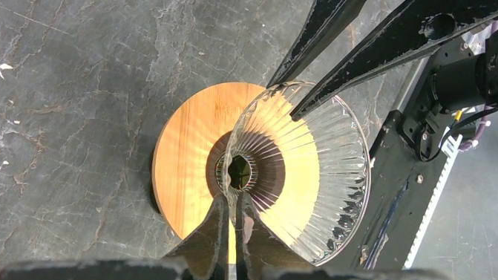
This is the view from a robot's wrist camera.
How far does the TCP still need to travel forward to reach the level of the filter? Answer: About 54 mm.
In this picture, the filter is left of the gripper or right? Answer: Right.
